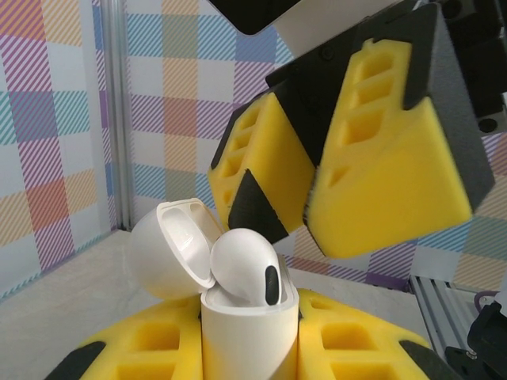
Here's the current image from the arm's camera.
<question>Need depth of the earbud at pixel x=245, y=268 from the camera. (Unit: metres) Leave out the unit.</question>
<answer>0.064</answer>
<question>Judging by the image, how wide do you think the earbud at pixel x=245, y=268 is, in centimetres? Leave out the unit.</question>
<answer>1.5</answer>
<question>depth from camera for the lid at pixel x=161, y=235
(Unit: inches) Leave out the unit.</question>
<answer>2.2</answer>
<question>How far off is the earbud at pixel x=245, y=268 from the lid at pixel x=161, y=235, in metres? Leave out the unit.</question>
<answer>0.019</answer>
